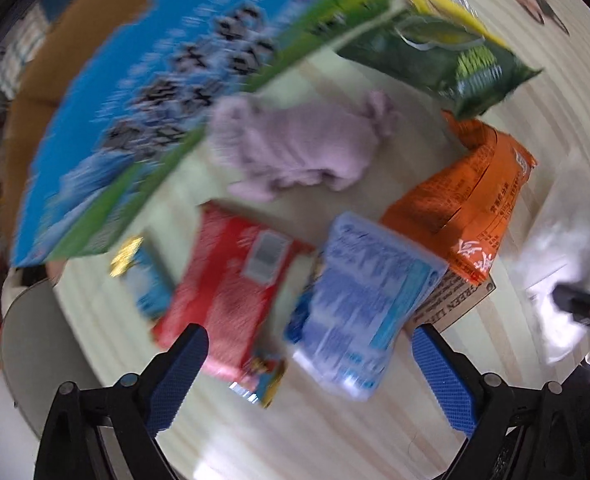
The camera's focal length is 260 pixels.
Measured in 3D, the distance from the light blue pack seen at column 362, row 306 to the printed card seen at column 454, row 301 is 0.078 metres.
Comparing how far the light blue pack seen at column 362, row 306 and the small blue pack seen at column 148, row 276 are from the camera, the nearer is the light blue pack.
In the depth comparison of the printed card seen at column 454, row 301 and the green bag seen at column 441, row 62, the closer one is the green bag.
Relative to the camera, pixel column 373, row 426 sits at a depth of 0.159 metres.
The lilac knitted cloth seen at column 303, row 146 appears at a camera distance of 0.125 metres.
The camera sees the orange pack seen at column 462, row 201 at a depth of 0.107 metres.
